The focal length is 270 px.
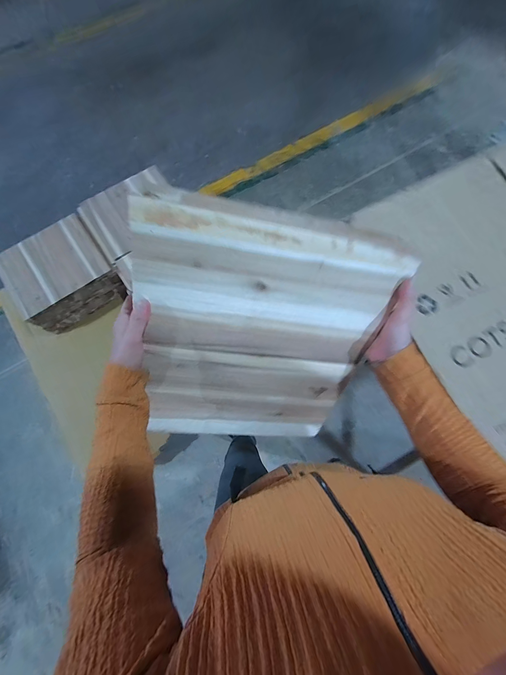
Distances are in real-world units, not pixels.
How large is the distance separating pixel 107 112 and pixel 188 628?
2.338 meters

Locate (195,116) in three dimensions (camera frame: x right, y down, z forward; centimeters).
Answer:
(-35.3, -134.5, 161.7)

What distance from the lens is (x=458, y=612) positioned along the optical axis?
0.157 meters

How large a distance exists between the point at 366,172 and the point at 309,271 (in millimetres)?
1655

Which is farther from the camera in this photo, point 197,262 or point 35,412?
point 35,412

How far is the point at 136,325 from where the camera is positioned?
33.0 centimetres

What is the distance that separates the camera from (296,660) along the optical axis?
0.141 meters

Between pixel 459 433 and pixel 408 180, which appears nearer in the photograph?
pixel 459 433

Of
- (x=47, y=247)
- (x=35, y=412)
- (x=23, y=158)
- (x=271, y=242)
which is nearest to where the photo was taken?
(x=271, y=242)

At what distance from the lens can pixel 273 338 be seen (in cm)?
39.3

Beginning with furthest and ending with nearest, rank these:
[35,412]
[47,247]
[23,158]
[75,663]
[23,158], [35,412], [47,247], [75,663]

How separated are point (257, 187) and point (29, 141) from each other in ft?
4.542

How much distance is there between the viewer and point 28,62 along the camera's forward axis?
1568 millimetres

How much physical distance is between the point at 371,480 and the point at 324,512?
0.084m

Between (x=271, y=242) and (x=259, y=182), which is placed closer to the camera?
(x=271, y=242)

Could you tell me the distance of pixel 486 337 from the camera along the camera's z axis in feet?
1.804

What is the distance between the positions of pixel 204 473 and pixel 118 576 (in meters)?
1.050

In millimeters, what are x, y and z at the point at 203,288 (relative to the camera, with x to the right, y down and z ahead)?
(-62, -61, 334)

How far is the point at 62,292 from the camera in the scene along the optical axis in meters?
1.133

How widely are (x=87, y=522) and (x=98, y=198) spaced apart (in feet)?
4.517

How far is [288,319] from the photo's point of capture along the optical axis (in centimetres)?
36.9

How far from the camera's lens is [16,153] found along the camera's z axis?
1571 mm

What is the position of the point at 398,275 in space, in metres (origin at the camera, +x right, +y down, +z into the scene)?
(0.189, -0.080, 0.344)
